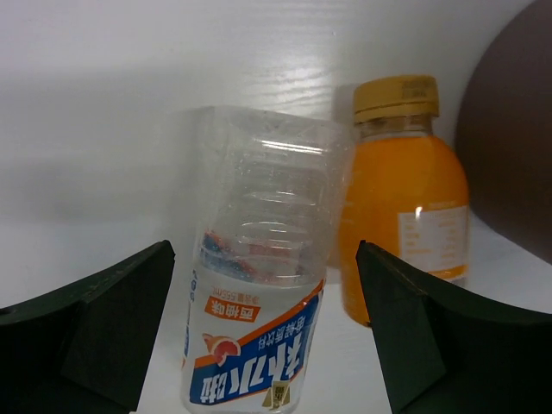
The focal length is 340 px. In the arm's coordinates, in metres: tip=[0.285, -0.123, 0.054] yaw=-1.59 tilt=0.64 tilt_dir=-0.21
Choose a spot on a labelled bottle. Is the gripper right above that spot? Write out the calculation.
Labelled bottle: pixel (259, 285)
Spot straight below the gripper: (263, 249)
Gap right in the picture: about -0.003 m
Gap up in the picture: about -0.011 m
Picture right, in the arm's axes = (cos(yaw), sin(yaw)) = (cos(-1.59), sin(-1.59)) = (-0.019, -1.000)
Picture up, in the arm's axes = (-sin(yaw), cos(yaw)) = (1.000, -0.019)
Move = gap right * picture right + gap up * picture up = -0.003 * (-0.019, -1.000) + (-0.011) * (1.000, -0.019) = (-0.011, 0.003) m
New position = tip + move = (0.285, -0.123) + (-0.011, 0.003) = (0.274, -0.120) m
Length of the move = sqrt((-0.011)^2 + 0.003^2) = 0.011 m
Lined up (within 0.02 m)? 0.011 < 0.02, so yes
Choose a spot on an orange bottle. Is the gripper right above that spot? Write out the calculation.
Orange bottle: pixel (405, 216)
Spot straight below the gripper: (263, 249)
Gap right in the picture: about 0.063 m
Gap up in the picture: about 0.014 m
Picture right, in the arm's axes = (cos(yaw), sin(yaw)) = (cos(-1.59), sin(-1.59)) = (-0.019, -1.000)
Picture up, in the arm's axes = (-sin(yaw), cos(yaw)) = (1.000, -0.019)
Move = gap right * picture right + gap up * picture up = 0.063 * (-0.019, -1.000) + 0.014 * (1.000, -0.019) = (0.013, -0.063) m
New position = tip + move = (0.285, -0.123) + (0.013, -0.063) = (0.298, -0.186) m
Length of the move = sqrt(0.013^2 + (-0.063)^2) = 0.064 m
Lined up (within 0.02 m)? 0.064 >= 0.02, so no
